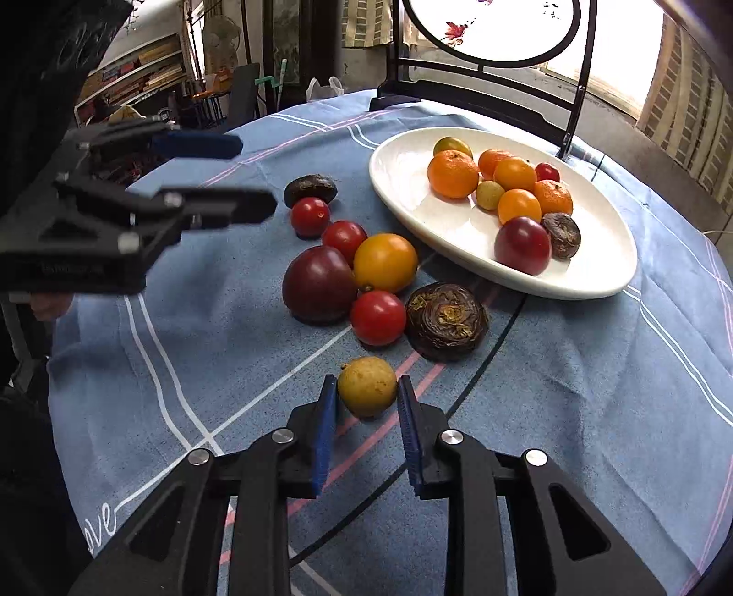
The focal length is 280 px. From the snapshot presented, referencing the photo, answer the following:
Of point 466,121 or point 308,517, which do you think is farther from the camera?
point 466,121

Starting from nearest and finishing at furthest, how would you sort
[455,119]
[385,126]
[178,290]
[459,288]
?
[459,288] → [178,290] → [385,126] → [455,119]

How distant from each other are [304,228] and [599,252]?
25.1 centimetres

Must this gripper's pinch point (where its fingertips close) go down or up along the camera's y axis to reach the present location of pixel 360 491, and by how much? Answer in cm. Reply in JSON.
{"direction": "down", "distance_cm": 4.2}

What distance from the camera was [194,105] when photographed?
251.5cm

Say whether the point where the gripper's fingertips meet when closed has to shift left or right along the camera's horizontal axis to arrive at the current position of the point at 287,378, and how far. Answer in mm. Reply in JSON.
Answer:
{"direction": "left", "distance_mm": 42}

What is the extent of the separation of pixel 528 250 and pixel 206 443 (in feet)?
0.674

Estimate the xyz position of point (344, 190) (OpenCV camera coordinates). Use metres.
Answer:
(-0.022, -0.112, 0.241)

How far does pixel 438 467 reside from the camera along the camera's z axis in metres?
0.069

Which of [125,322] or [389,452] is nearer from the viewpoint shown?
[389,452]

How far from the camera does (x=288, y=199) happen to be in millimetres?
203

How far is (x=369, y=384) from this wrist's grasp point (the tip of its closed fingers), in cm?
1.9

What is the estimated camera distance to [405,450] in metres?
0.089

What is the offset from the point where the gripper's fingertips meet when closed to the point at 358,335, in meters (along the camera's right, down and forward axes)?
(-0.006, -0.025, 0.013)

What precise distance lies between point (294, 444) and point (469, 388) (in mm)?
96

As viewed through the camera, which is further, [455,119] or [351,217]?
[455,119]

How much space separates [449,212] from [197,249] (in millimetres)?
209

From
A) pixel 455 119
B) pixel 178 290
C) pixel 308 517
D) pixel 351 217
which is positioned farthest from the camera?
pixel 455 119

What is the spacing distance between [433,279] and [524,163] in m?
0.138

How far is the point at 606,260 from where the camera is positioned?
0.573 ft

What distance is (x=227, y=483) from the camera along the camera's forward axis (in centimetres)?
6.1

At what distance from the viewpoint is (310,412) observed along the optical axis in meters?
0.094

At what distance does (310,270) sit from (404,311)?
0.169 feet

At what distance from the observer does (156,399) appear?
0.407ft

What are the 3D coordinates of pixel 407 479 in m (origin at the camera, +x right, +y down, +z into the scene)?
(0.018, 0.075, 0.110)

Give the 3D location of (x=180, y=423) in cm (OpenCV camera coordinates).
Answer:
(-10.0, 6.0, 11.8)

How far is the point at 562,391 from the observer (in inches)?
4.72
